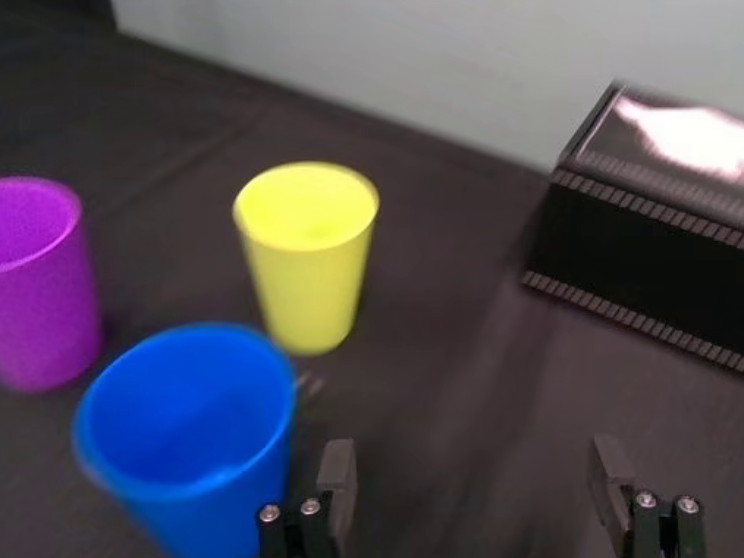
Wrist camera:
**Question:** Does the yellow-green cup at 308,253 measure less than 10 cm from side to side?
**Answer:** Yes

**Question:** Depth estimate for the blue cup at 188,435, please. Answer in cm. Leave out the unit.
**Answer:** 23.0

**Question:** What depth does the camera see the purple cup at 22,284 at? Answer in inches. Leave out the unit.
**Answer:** 8.8

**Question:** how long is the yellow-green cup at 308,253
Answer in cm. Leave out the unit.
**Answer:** 9.5

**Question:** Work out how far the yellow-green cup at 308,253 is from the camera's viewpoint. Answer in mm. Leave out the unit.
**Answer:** 249

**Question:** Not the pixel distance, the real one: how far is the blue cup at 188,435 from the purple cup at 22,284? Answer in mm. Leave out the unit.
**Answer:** 87

